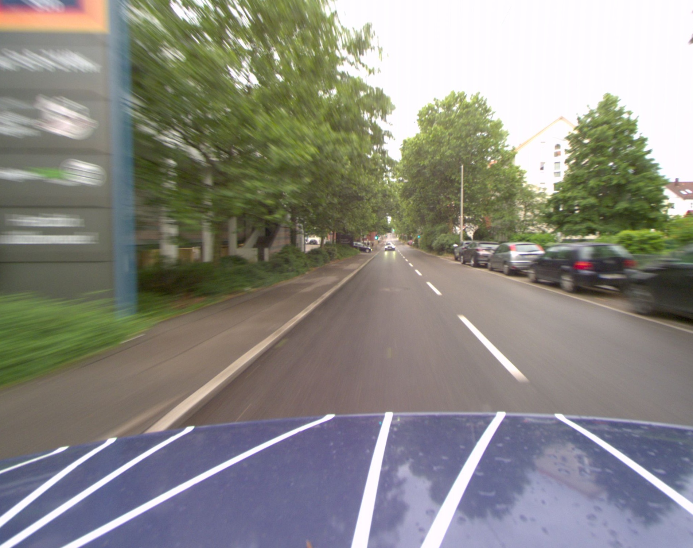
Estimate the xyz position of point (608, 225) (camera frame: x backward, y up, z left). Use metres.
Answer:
(-23.98, 3.84, -21.27)

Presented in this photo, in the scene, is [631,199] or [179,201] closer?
[179,201]

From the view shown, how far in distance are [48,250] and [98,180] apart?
147 centimetres

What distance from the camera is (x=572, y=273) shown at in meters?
8.50

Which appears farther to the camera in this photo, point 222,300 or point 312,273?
point 312,273

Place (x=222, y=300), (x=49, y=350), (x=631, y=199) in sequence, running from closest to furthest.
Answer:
(x=49, y=350) → (x=222, y=300) → (x=631, y=199)

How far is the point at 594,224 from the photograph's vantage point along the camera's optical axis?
904 inches

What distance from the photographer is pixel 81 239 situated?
615 centimetres

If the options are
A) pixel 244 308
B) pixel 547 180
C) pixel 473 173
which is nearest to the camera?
pixel 244 308

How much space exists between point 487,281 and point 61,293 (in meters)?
12.2

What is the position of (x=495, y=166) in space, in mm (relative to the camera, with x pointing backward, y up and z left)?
(-31205, 10804, -15302)

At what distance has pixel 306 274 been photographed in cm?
1694

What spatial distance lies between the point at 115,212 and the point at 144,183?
1729 millimetres

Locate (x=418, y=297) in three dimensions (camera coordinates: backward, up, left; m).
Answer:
(-9.96, -0.70, -2.26)

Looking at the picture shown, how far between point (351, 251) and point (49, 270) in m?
30.0

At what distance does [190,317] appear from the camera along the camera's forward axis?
7731 mm

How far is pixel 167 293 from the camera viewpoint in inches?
364

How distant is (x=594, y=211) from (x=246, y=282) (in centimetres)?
2678

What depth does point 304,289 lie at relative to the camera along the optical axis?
12.0 meters

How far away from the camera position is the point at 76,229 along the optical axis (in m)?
6.03

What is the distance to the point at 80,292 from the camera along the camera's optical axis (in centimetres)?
622

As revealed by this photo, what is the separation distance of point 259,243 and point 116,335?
2610cm

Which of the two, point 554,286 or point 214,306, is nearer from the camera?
point 214,306
